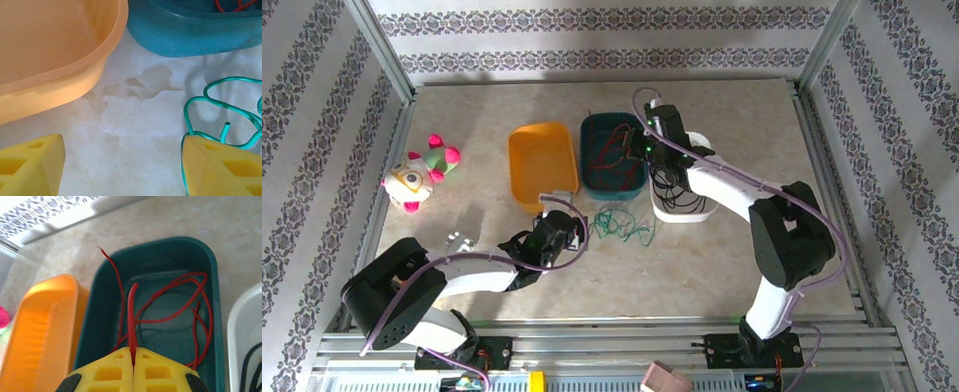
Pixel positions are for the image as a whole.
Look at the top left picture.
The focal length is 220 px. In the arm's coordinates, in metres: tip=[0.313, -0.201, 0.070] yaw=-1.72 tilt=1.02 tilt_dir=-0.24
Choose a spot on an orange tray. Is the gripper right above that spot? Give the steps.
Orange tray: pixel (108, 4)
Where the gripper would land: (110, 165)
Error right in the image ~ -0.010 m
Error up in the image ~ 0.089 m
Image right, in the arm's axes = (cos(yaw), sin(yaw)) = (cos(-1.72), sin(-1.72)) = (-0.149, -0.989)
Image up, in the arm's axes = (-sin(yaw), cos(yaw)) = (0.989, -0.149)
Move = error right * image right + error up * image up = -0.010 * (-0.149, -0.989) + 0.089 * (0.989, -0.149) = (0.090, -0.003) m
Target = tip + move = (0.313, -0.201) + (0.090, -0.003) = (0.403, -0.204) m
Length of the move = sqrt(0.090**2 + (-0.003)**2) = 0.090 m
Lined up (within 0.02 m)? 0.090 >= 0.02, so no
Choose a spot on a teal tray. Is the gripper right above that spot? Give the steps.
Teal tray: pixel (191, 34)
Where the gripper would land: (110, 165)
Error right in the image ~ 0.047 m
Error up in the image ~ 0.076 m
Image right, in the arm's axes = (cos(yaw), sin(yaw)) = (cos(-1.72), sin(-1.72)) = (-0.149, -0.989)
Image up, in the arm's axes = (-sin(yaw), cos(yaw)) = (0.989, -0.149)
Move = error right * image right + error up * image up = 0.047 * (-0.149, -0.989) + 0.076 * (0.989, -0.149) = (0.068, -0.058) m
Target = tip + move = (0.313, -0.201) + (0.068, -0.058) = (0.381, -0.259) m
Length of the move = sqrt(0.068**2 + (-0.058)**2) = 0.089 m
Lined up (within 0.02 m)? 0.089 >= 0.02, so no
